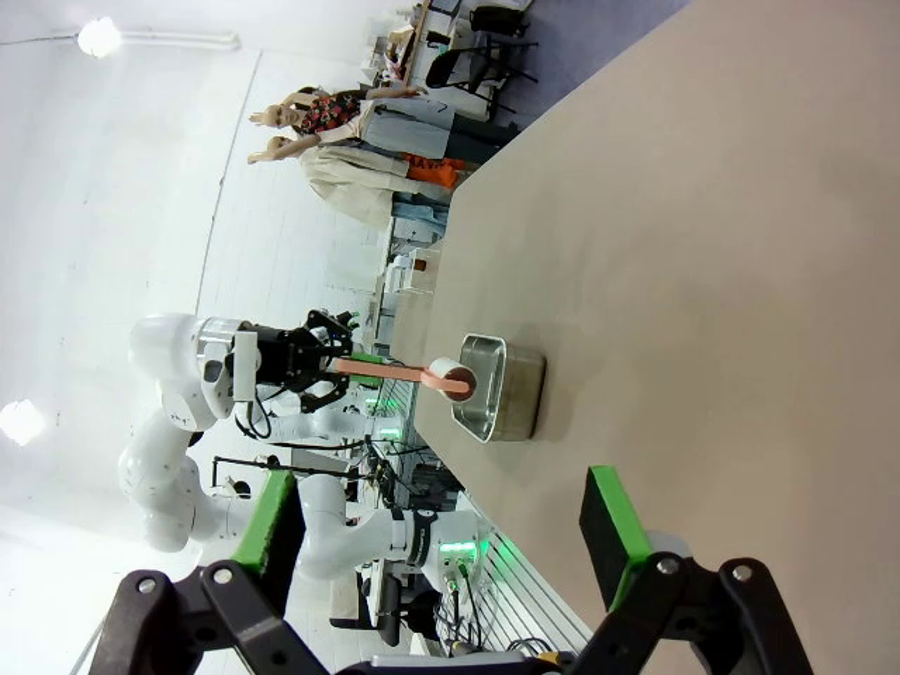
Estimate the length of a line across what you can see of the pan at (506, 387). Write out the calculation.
Actual size ≈ 11.7 cm
Opposite edges: (490, 442), (506, 340)
Apparent size = sqrt((506 - 490)^2 + (442 - 340)^2) = 103 px
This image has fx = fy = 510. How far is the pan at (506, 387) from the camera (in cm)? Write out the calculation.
Distance from the camera = focal length * actual size / apparent size = 510 * 11.7 / 103 = 57.9 cm
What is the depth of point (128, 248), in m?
3.816
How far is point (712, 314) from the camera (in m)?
0.338
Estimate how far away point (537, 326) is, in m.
0.632
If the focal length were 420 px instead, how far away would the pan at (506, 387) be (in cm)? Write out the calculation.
Distance from the camera = focal length * actual size / apparent size = 420 * 11.7 / 103 = 47.7 cm
